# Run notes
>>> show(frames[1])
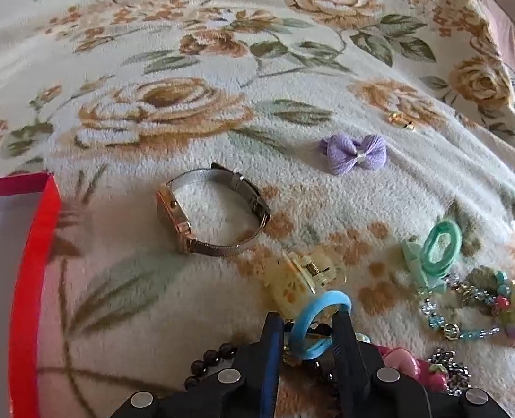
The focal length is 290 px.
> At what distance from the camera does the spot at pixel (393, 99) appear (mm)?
335 millimeters
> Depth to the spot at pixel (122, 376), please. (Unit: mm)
114 millimeters
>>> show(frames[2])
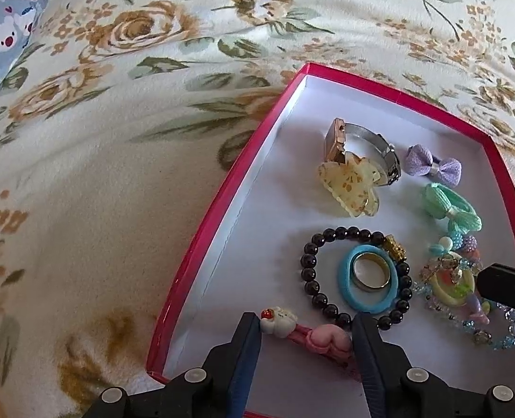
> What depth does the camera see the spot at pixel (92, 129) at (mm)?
261 millimeters
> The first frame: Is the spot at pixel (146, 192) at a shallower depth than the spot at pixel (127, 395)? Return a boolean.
false
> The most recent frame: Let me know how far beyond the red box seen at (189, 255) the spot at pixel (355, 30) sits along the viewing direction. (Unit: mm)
320 millimeters
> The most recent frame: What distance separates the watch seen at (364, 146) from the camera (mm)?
243 millimeters
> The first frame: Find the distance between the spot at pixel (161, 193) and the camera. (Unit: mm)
163 millimeters
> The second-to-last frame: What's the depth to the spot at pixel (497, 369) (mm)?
123 millimeters
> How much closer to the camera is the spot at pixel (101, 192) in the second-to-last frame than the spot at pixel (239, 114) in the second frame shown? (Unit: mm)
77 millimeters
